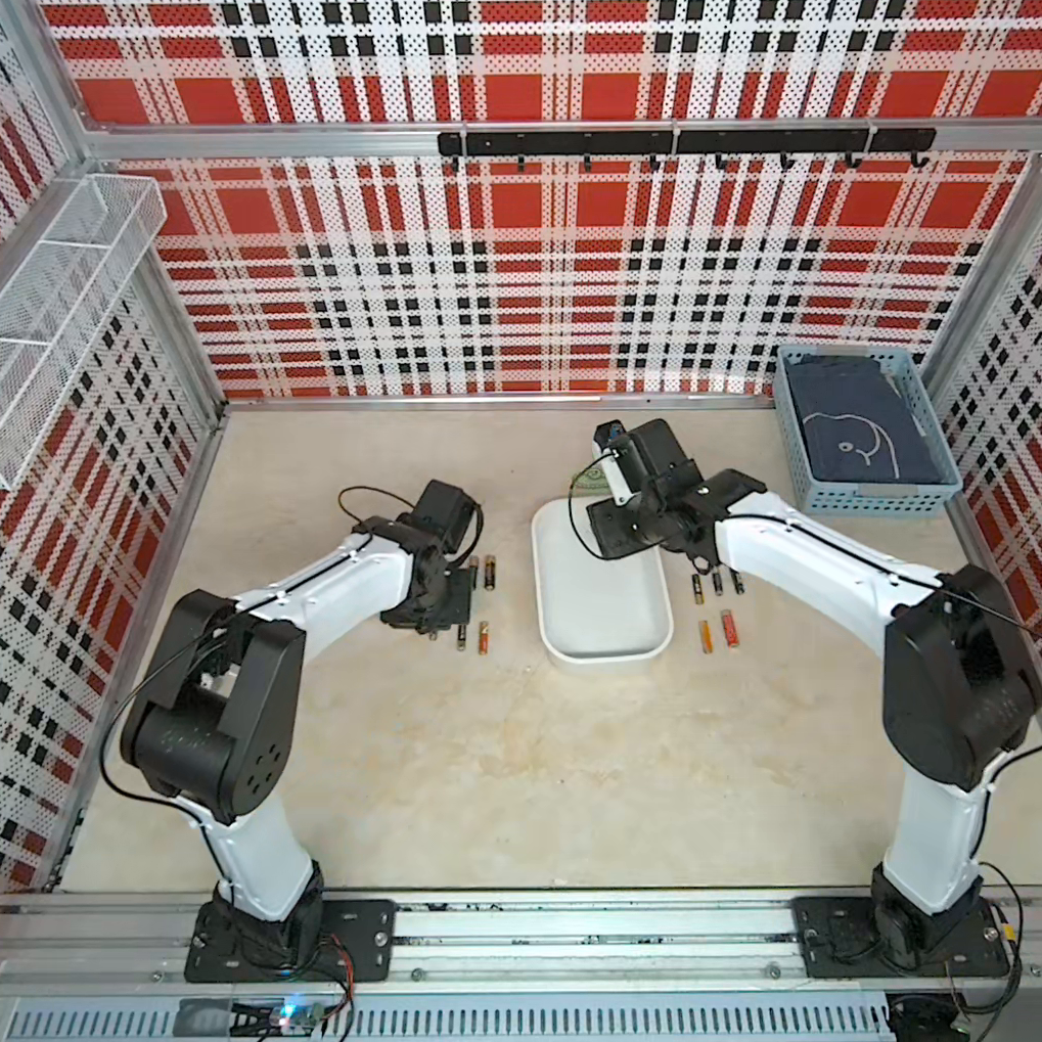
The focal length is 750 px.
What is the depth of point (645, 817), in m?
0.828
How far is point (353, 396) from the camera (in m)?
1.285
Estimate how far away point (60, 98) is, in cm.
85.7
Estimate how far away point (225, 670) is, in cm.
53.2
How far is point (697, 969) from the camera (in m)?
0.743
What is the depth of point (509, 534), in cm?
106.2
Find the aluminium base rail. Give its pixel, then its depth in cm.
(469, 976), 74.2 cm
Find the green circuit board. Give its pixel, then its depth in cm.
(301, 1016), 69.9 cm
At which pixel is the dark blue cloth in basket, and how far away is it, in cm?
(857, 420), 109.6 cm
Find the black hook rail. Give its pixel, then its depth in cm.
(784, 142), 90.3 cm
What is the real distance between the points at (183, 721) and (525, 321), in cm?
83.2
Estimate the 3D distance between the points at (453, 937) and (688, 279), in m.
0.901
